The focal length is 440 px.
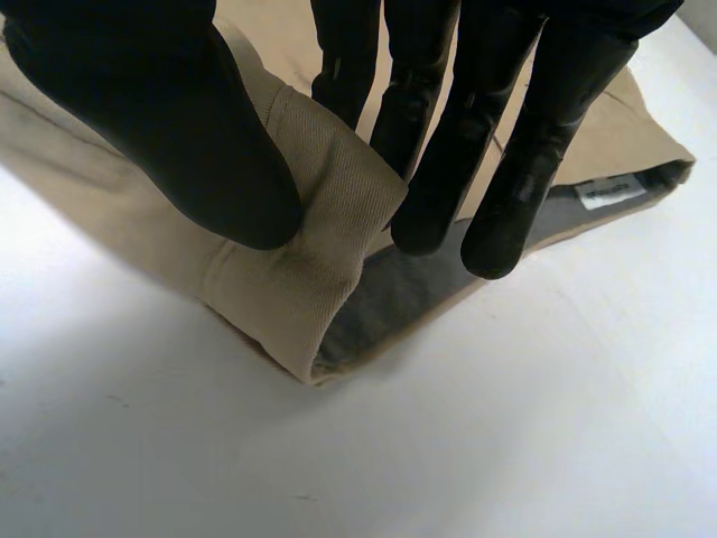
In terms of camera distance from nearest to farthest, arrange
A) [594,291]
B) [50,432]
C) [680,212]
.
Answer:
[50,432], [594,291], [680,212]

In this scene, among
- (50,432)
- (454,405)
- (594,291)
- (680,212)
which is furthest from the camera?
(680,212)

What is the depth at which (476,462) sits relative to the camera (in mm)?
168

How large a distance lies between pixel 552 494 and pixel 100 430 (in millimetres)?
167

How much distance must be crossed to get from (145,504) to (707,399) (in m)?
0.266

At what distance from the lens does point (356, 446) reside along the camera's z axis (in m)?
0.155

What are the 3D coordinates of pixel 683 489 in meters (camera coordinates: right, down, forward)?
(0.150, 0.102, 0.199)

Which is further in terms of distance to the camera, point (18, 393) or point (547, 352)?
point (547, 352)

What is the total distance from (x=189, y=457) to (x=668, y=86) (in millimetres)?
612

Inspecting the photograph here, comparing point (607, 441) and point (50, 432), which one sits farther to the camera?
point (607, 441)

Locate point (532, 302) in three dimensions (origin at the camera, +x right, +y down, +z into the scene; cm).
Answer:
(8.6, 1.8, 21.3)

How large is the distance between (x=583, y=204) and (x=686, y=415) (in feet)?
0.407

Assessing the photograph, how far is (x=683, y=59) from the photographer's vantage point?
0.537m

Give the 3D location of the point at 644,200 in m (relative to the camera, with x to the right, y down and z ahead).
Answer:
(0.194, -0.044, 0.293)

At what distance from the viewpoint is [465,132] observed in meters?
0.124

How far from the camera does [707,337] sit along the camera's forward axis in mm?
251

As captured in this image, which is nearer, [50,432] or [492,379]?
[50,432]

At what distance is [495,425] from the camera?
0.581 ft

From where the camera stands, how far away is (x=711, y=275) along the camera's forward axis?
0.285 metres

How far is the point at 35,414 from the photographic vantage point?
13.1 cm

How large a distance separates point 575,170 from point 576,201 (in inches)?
0.75

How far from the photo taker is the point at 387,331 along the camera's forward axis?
0.581 ft

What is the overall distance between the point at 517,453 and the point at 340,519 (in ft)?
0.253
